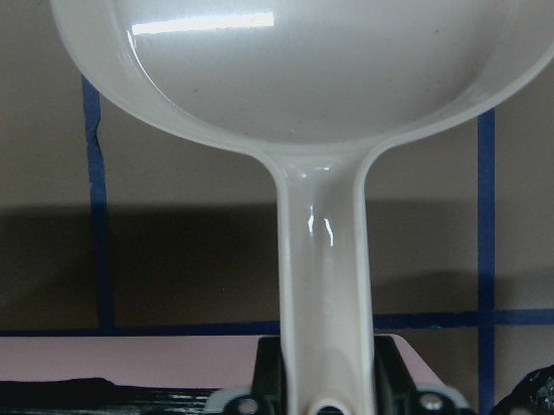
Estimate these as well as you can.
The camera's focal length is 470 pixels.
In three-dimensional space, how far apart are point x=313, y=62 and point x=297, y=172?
Close to 8.8 cm.
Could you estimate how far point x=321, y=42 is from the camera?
Looks like 22.5 cm.
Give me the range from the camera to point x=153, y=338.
I'd say 30.1 cm.
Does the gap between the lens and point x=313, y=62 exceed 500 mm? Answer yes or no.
no
